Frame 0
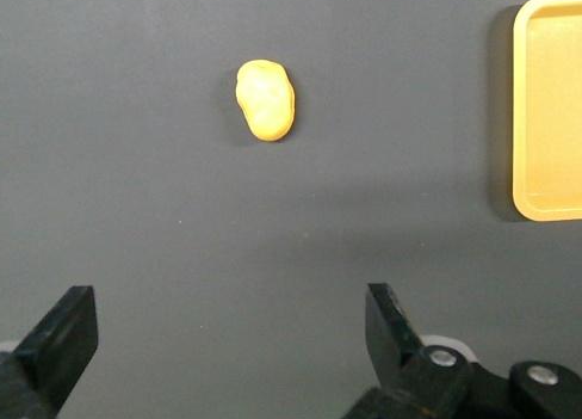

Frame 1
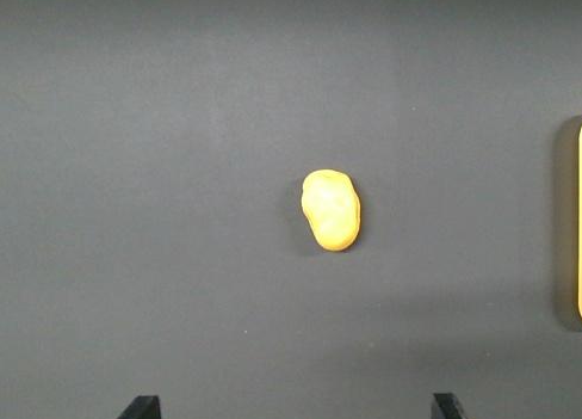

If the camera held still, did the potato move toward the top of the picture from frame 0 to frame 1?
no

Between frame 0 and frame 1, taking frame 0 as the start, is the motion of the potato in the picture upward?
no

